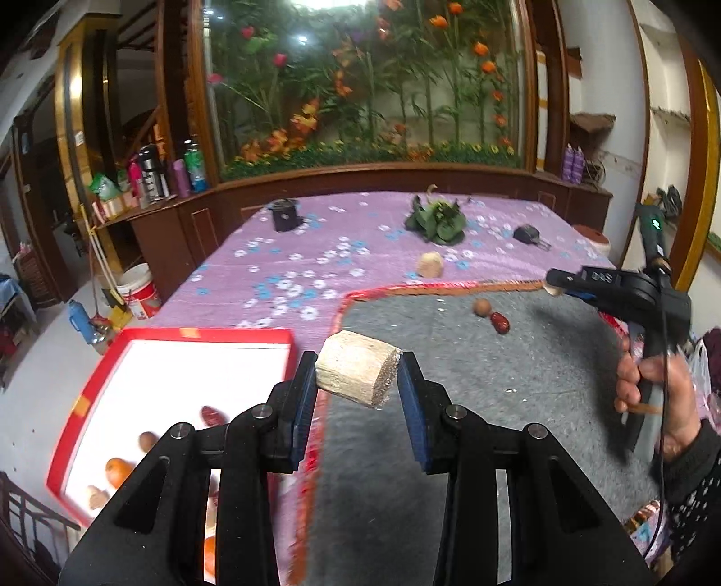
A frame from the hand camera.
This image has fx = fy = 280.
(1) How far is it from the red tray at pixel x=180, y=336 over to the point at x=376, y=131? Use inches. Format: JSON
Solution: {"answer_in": 54.6}
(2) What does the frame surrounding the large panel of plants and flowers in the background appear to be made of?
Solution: The frame appears to be made of brown wood.
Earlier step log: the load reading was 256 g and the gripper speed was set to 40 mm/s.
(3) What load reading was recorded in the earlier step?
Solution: The recorded load reading was 256 g.
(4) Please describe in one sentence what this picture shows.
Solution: A black gripper holds a pale block above a table bearing a grey mat and a red-rimmed white tray of small items, while a person's hand holds another black device at the right.
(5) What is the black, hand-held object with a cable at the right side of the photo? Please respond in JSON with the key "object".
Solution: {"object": "hand-held gripper device"}
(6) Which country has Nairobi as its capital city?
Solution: Kenya
